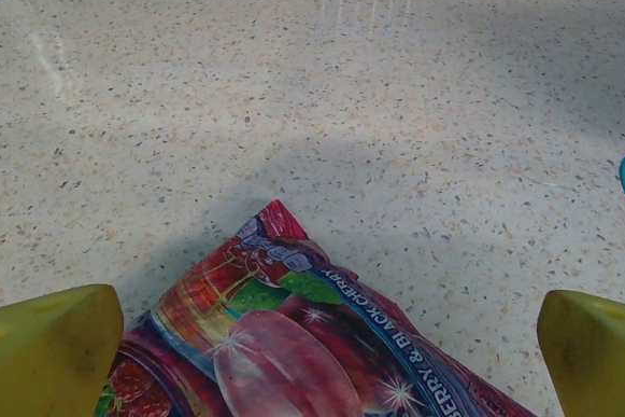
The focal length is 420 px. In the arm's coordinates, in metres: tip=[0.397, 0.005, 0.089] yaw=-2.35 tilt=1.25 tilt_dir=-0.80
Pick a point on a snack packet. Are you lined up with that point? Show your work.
Snack packet: at (301, 331)
Going straight down, the gripper lands at: (320, 373)
Offset right in the picture ≈ -0.006 m
Offset up in the picture ≈ 0.012 m
Picture right, in the arm's axes = (cos(yaw), sin(yaw)) = (cos(-2.35), sin(-2.35)) = (-0.703, -0.711)
Picture up, in the arm's axes = (-sin(yaw), cos(yaw)) = (0.711, -0.703)
Move = offset right · picture right + offset up · picture up = -0.006 · (-0.703, -0.711) + 0.012 · (0.711, -0.703) = (0.013, -0.004) m
New position = tip + move = (0.397, 0.005) + (0.013, -0.004) = (0.410, 0.001) m
Distance to move = √(0.013² + (-0.004)²) = 0.014 m
Lined up (within 0.02 m)? 0.014 < 0.02, so yes
